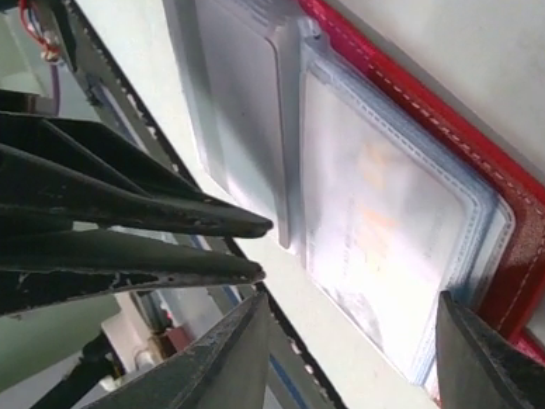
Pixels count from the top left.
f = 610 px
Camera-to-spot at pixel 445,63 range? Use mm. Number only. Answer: 118
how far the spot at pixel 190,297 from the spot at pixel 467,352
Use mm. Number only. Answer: 511
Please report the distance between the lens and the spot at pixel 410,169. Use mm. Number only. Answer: 128
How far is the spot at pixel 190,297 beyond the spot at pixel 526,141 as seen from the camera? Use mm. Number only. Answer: 490
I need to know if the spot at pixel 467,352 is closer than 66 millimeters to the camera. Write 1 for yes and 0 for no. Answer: 0
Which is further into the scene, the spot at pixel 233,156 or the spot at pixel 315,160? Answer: spot at pixel 233,156
